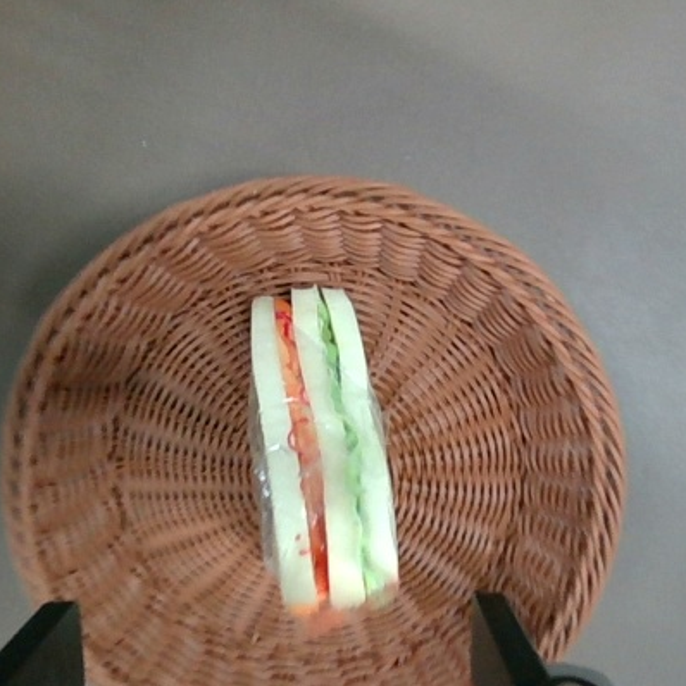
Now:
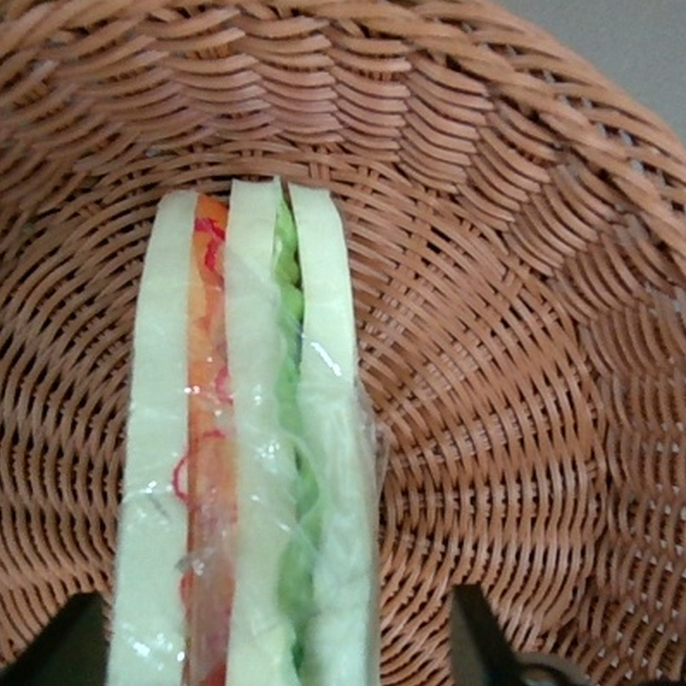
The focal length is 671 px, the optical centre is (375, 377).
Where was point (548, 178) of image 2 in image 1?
[460, 273]
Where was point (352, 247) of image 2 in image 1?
[358, 316]
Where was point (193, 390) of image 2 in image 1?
[289, 399]
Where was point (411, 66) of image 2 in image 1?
[381, 225]
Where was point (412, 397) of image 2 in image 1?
[400, 399]
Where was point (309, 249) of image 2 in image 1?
[337, 322]
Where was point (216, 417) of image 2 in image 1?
[303, 412]
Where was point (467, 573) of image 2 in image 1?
[444, 503]
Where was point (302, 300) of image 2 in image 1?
[337, 349]
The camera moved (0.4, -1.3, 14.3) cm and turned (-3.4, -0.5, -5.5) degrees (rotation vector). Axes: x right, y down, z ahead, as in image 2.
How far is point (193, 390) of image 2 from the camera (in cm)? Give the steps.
In image 1: (289, 399)
Lens distortion: small
Corrected for the turn = (289, 399) rotated by (3.4, 0.5, 5.5) degrees = (295, 351)
Shift in x = 295 - 193 = 102 px
Pixels from centre = 295 - 375 = -80 px
Depth = (focal length × move right - pixels from centre × move ahead) / shift = (671 × 0.4 - (-80) × 14.3) / 102 = (268.4 - (-1144)) / 102 = 1412.4 / 102 = 13.8 cm
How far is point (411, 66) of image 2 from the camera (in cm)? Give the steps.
In image 1: (381, 225)
Lens distortion: small
Corrected for the turn = (381, 225) rotated by (3.4, 0.5, 5.5) degrees = (404, 184)
Shift in y = 184 - 66 = 118 px
Pixels from centre = 184 - 377 = -193 px
Depth = (focal length × move down - pixels from centre × move ahead) / shift = (671 × (-1.3) - (-193) × 14.3) / 118 = (-872.3 - (-2759.9)) / 118 = 1887.6 / 118 = 16.0 cm
